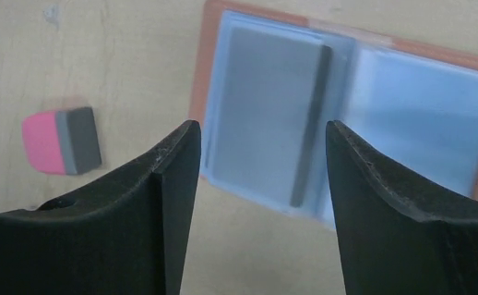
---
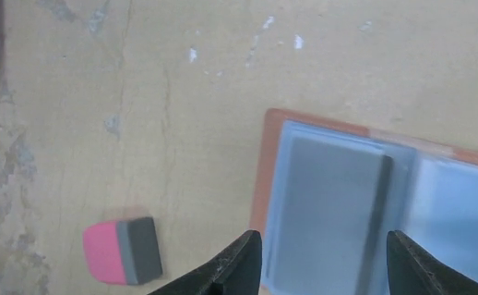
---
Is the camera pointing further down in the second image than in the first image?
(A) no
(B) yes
A

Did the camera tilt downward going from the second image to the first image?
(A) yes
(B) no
A

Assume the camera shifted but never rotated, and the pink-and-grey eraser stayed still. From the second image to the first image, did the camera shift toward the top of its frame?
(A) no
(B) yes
A

